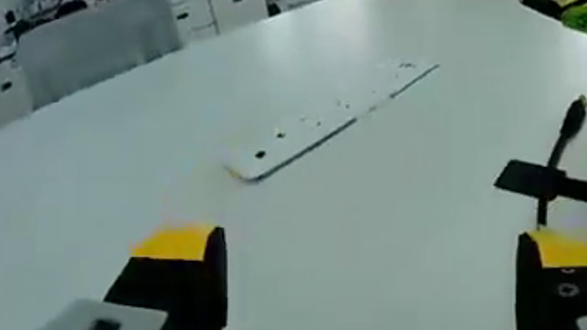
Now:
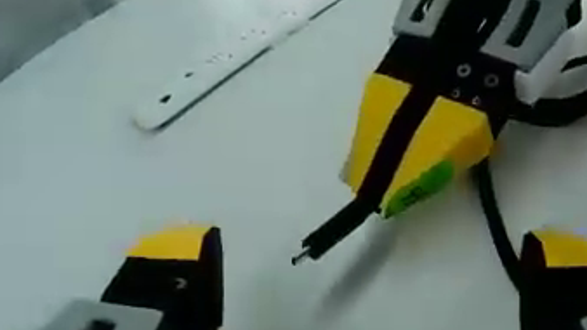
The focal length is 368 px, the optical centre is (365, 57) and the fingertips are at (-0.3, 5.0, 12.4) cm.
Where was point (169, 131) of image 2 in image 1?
[264, 184]
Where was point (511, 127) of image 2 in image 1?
[556, 205]
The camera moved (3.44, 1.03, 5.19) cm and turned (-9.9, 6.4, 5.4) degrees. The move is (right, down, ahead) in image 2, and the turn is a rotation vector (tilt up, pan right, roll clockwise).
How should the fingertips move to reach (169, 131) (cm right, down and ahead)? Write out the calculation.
Match in image 1: (264, 184)
Lens distortion: too large to triangulate
Depth ~ 22.8 cm
Right of the camera ~ -13.8 cm
Down from the camera ~ 5.1 cm
From the fingertips = (right, down, depth) - fingertips = (-13.8, 5.1, 22.8) - (-0.3, 5.0, 12.4) = (-13.5, 0.1, 10.4) cm
Between the fingers? no
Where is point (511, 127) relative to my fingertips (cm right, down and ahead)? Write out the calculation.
Match in image 1: (556, 205)
Lens distortion: too large to triangulate
Depth ~ 17.5 cm
Right of the camera ~ 7.4 cm
Down from the camera ~ 3.6 cm
From the fingertips = (right, down, depth) - fingertips = (7.4, 3.6, 17.5) - (-0.3, 5.0, 12.4) = (7.7, -1.4, 5.1) cm
Between the fingers? no
